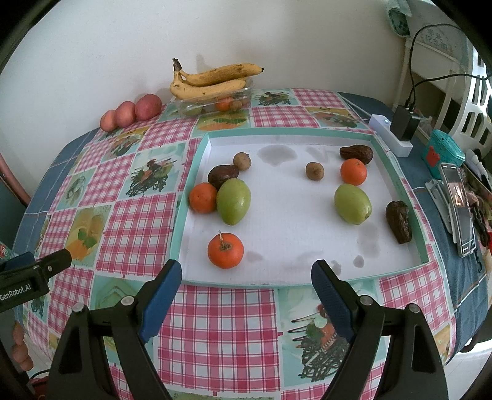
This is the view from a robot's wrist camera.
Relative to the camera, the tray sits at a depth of 20 cm.
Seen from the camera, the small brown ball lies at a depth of 23 cm.
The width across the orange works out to 3 cm.
